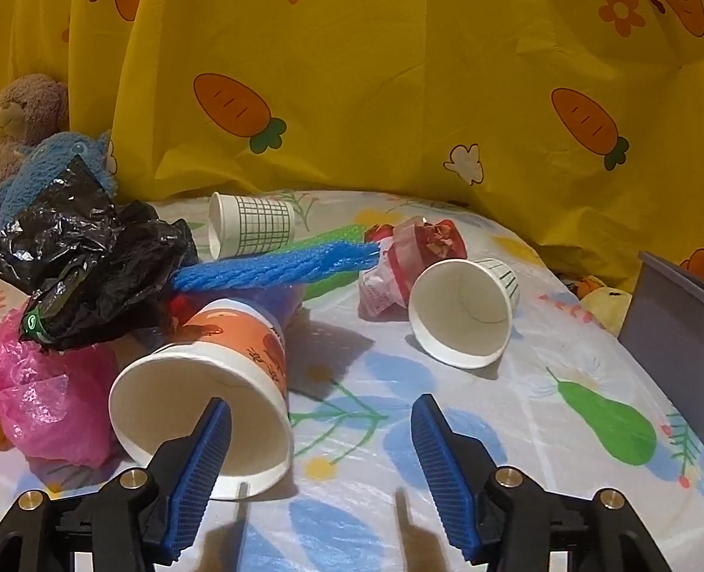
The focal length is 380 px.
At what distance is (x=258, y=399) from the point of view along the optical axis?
0.122 meters

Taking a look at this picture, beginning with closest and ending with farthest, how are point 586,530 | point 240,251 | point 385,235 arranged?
point 586,530, point 385,235, point 240,251

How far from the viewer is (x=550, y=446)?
0.173 meters

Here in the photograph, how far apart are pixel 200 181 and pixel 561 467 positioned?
547 mm

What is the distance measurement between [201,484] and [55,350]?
8.7 cm

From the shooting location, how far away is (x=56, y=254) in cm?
15.9

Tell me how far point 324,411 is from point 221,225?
212mm

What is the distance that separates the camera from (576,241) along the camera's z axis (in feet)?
1.821

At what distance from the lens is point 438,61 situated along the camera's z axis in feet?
1.316

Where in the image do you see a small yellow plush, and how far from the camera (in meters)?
[605,303], 0.418 meters

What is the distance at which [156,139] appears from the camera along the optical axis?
0.441m

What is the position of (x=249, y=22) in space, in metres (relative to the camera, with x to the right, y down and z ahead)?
(-0.142, -0.403, 0.452)

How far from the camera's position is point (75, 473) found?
0.405 ft

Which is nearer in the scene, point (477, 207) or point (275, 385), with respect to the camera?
point (275, 385)

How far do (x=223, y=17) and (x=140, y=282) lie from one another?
21.08 inches

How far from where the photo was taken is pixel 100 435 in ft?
0.411

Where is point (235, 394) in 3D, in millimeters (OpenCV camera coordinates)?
(-40, 37, 122)

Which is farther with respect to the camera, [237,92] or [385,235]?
[237,92]
